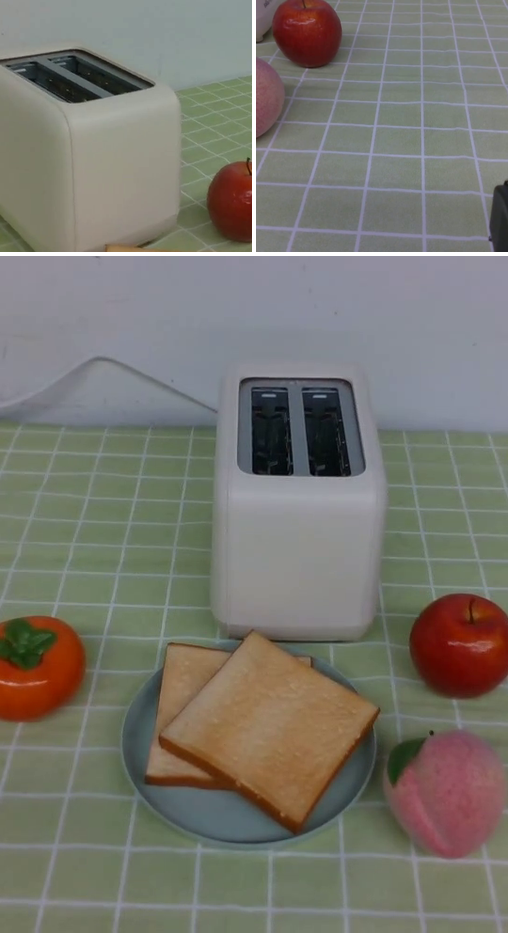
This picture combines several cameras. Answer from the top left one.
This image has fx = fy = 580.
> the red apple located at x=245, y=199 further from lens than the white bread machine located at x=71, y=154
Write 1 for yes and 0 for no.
1
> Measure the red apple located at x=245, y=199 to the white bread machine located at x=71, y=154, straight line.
Around 18.5 centimeters.
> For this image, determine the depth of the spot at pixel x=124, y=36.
Around 90.2 centimeters.
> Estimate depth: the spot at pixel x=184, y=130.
Around 87.0 centimeters.
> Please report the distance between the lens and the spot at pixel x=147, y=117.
Around 50.9 centimeters.
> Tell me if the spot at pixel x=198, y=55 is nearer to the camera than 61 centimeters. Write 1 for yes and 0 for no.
0
